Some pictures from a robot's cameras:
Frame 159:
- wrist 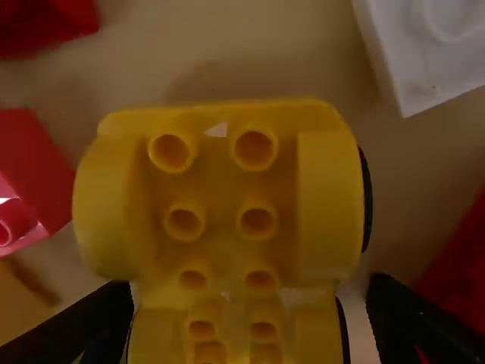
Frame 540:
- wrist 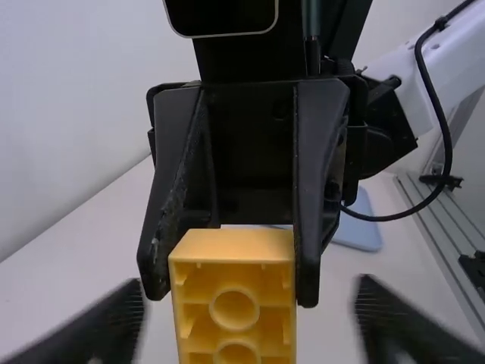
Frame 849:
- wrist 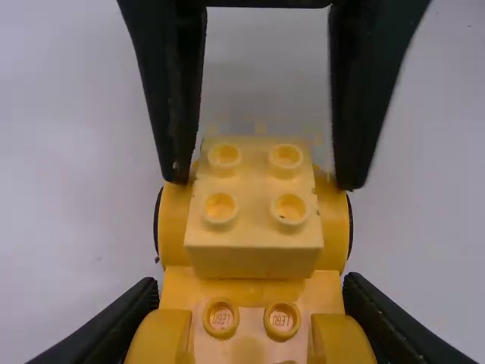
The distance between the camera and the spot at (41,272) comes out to 10.6 centimeters.
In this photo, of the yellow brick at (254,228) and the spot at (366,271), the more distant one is the spot at (366,271).
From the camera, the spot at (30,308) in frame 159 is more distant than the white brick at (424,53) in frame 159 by 4.3 centimeters.
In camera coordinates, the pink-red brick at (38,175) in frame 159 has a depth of 7.8 centimeters.
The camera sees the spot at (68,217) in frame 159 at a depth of 8.3 centimeters.
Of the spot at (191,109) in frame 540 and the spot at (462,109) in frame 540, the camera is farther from the spot at (462,109) in frame 540.
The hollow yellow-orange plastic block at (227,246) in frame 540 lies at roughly 7.8 centimeters from the camera.
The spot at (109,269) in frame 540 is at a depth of 41.9 centimeters.
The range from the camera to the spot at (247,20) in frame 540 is 11.2 centimeters.
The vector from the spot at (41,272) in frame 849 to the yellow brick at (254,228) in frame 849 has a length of 8.6 centimeters.
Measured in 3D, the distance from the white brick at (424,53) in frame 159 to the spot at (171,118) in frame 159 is 5.3 centimeters.
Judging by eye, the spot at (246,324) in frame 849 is 7.6 centimeters from the camera.
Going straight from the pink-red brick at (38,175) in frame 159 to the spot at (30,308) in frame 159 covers 5.6 centimeters.
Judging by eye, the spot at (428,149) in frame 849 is 14.0 centimeters from the camera.
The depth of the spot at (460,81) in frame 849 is 17.0 centimeters.
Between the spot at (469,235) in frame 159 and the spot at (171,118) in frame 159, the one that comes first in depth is the spot at (171,118) in frame 159.
